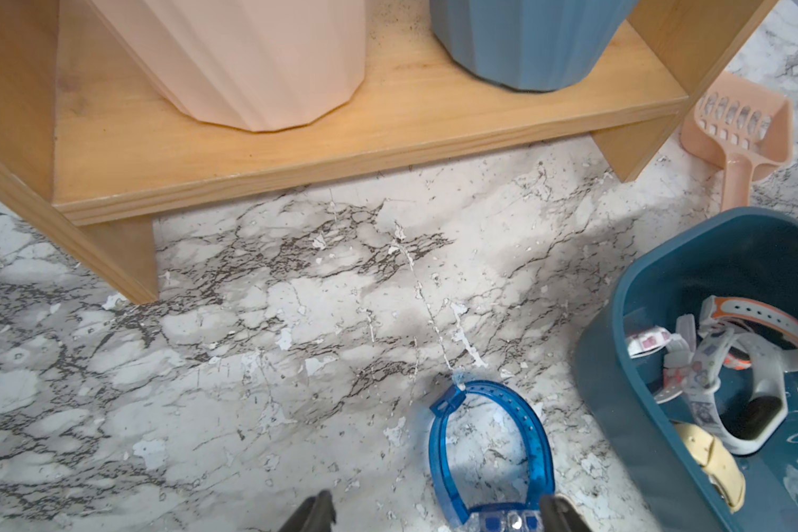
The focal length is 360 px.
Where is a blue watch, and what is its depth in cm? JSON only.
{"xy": [500, 523], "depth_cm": 15.7}
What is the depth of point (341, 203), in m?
0.26
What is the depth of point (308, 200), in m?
0.25
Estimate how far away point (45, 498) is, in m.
0.17
